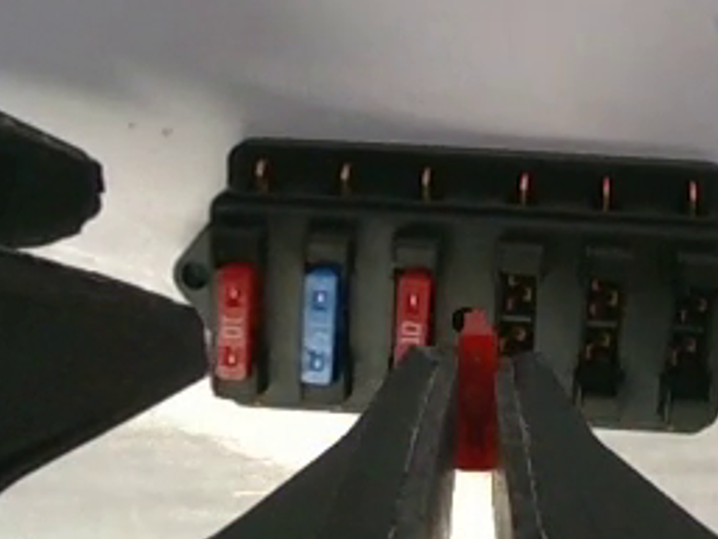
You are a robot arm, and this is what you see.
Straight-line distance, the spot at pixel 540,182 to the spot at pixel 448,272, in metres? 0.024 metres
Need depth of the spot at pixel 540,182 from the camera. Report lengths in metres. 0.193 metres
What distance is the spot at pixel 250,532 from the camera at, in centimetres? 8.7 centimetres
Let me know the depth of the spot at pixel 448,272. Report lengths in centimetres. 18.6 centimetres
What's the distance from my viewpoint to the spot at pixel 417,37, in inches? 8.0 inches
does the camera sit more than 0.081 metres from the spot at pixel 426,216 Yes
